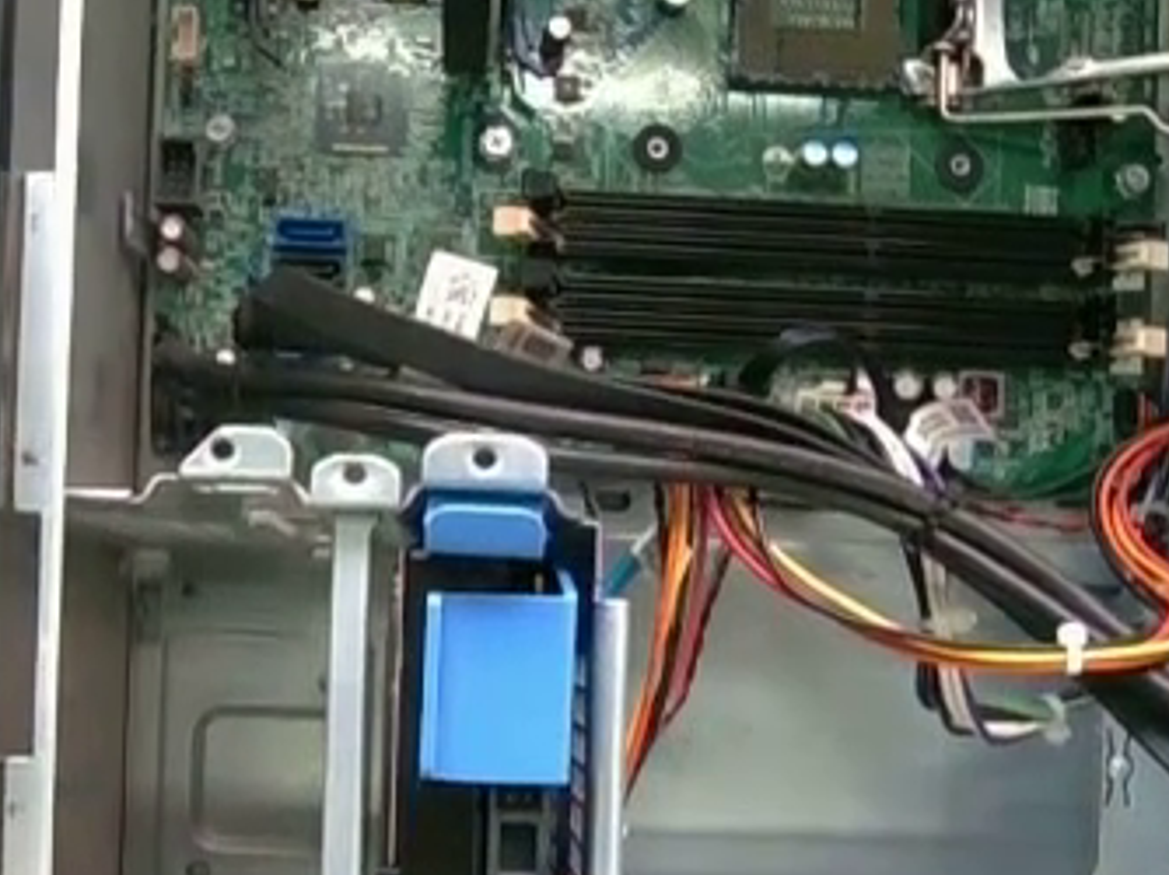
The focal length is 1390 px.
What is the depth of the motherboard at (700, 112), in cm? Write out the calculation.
Real size ≈ 24.2 cm
Opposite edges: (161, 89), (1154, 132)
Size in the image = √((1154 - 161)² + (132 - 89)²) = 994 px
Depth = focal length × real size / size in the image = 1390 × 24.2 / 994 = 33.8 cm
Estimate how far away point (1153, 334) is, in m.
0.32
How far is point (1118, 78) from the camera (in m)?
0.32
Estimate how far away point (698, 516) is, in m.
0.28
